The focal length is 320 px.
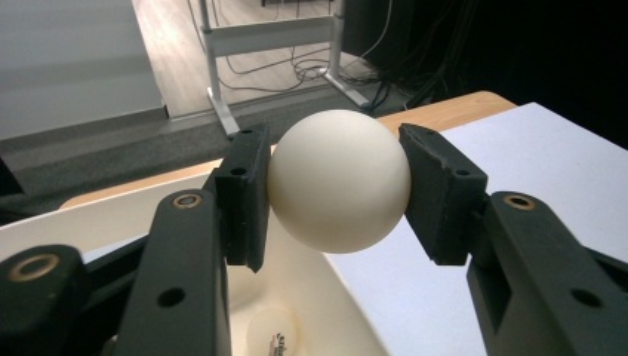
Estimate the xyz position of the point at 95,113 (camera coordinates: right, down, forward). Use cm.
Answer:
(-108.6, -32.1, 158.7)

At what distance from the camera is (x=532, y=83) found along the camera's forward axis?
1337mm

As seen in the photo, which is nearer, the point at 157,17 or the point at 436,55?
the point at 436,55

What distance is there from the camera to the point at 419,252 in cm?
34.7

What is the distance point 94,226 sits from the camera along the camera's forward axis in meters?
0.196

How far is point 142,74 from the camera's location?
5.167ft

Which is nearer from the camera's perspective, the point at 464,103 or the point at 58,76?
the point at 464,103

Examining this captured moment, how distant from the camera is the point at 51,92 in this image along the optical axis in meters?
1.454

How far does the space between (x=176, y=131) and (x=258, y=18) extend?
1969mm

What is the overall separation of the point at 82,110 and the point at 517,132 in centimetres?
180.5

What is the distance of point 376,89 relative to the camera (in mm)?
2115

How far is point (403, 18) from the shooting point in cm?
175.1

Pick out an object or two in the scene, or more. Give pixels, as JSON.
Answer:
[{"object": "cream-white ball", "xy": [338, 178]}]

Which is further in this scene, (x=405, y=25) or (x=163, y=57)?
(x=163, y=57)

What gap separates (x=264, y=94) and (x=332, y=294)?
194.2cm

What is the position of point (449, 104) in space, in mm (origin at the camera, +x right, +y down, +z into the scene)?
(275, -149, 649)

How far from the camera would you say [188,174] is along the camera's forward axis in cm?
41.8

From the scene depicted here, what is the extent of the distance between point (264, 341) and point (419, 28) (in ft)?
6.018
